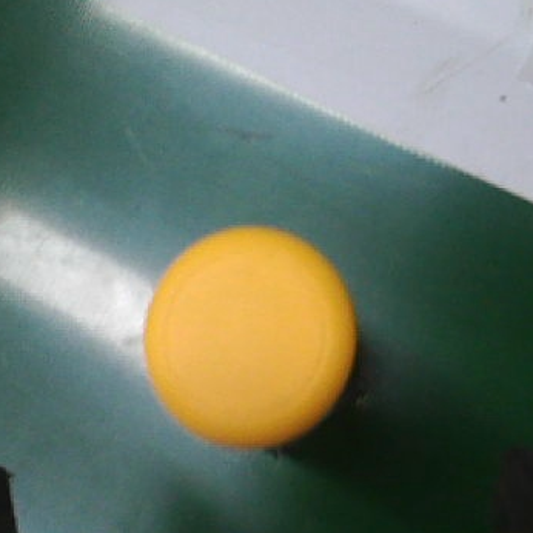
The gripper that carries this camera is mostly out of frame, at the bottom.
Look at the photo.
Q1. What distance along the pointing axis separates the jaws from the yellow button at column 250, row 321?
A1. About 2.4 cm along the axis.

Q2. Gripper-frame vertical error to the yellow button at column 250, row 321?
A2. You'd move 2.3 cm up.

